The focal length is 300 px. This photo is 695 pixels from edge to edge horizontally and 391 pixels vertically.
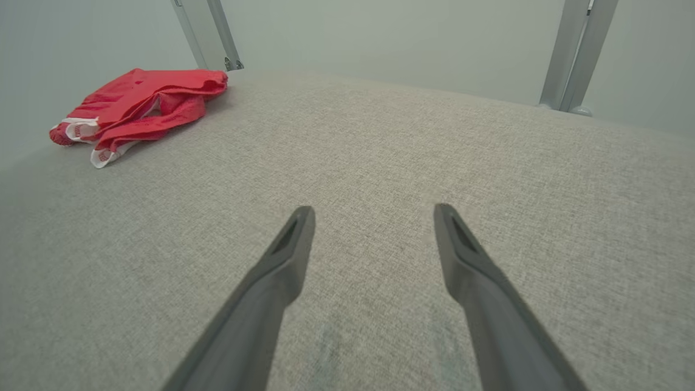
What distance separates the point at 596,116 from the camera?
20.20 inches

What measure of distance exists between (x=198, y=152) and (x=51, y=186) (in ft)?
0.503

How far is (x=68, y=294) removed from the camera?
18.9cm

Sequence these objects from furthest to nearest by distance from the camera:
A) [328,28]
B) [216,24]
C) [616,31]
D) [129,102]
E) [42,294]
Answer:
1. [216,24]
2. [328,28]
3. [616,31]
4. [129,102]
5. [42,294]

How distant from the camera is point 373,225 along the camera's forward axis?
180 mm

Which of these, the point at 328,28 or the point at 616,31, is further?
the point at 328,28

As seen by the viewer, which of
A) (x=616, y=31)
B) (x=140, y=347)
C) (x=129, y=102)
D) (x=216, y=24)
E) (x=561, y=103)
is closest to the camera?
(x=140, y=347)

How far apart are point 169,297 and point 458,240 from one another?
0.528 ft

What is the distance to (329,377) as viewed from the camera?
12.4 centimetres

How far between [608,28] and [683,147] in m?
0.357

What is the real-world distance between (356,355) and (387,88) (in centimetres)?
30.9

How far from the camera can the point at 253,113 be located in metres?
0.335

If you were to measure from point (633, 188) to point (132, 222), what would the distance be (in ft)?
1.119

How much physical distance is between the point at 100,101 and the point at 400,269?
459 mm

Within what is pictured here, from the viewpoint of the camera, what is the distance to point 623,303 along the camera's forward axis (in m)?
0.123

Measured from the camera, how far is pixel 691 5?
1.179 ft

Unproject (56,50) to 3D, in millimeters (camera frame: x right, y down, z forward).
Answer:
(-688, -343, 698)

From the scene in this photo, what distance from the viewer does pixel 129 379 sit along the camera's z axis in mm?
142

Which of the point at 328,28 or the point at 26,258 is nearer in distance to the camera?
the point at 26,258

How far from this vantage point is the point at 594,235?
15.1 centimetres

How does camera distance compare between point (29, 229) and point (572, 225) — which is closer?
point (572, 225)

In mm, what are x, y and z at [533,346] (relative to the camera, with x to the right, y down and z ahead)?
(38, 31, 60)

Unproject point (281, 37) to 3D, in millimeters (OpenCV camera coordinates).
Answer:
(-195, -470, 886)
